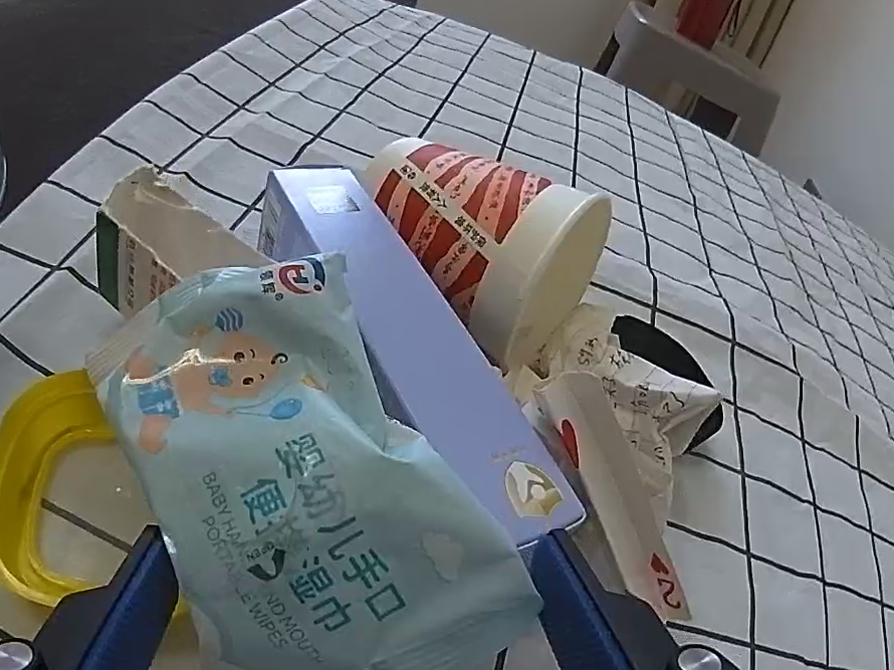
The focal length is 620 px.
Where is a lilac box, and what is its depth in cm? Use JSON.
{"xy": [437, 370], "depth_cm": 15.8}
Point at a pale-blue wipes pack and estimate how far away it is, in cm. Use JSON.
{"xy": [296, 470], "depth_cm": 10.8}
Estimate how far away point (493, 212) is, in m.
0.189
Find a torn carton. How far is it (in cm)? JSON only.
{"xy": [156, 239], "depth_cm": 16.3}
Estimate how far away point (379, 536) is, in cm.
10.4
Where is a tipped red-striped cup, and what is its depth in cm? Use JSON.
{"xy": [497, 229], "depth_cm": 18.7}
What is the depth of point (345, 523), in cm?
10.4
